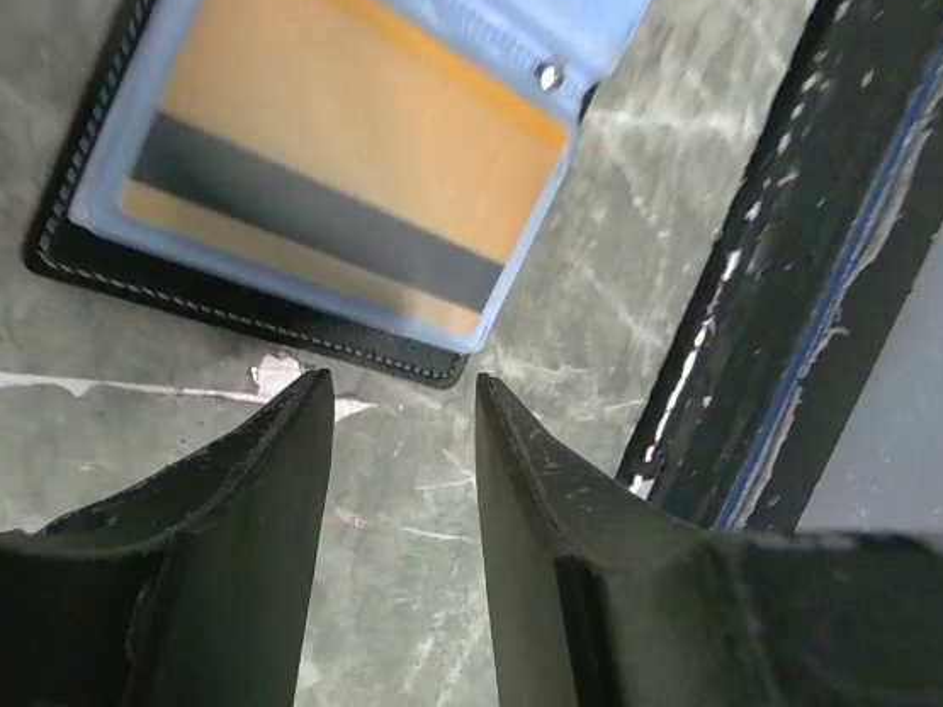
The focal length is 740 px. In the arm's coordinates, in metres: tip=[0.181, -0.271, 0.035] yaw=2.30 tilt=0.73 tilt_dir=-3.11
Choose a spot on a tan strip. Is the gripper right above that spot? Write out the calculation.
Tan strip: at (146, 204)
Going straight down, the gripper lands at: (358, 350)
Gap right in the picture ≈ -0.043 m
Gap up in the picture ≈ 0.039 m
Picture right, in the arm's axes = (cos(yaw), sin(yaw)) = (cos(2.30), sin(2.30)) = (-0.666, 0.746)
Picture up, in the arm's axes = (-sin(yaw), cos(yaw)) = (-0.746, -0.666)
Move = gap right × picture right + gap up × picture up = -0.043 × (-0.666, 0.746) + 0.039 × (-0.746, -0.666) = (0.000, -0.058) m
Target = tip + move = (0.181, -0.271) + (0.000, -0.058) = (0.181, -0.329) m
Length of the move = √(0.000² + (-0.058)²) = 0.058 m
Lined up (within 0.02 m)? 0.058 ≥ 0.02, so no
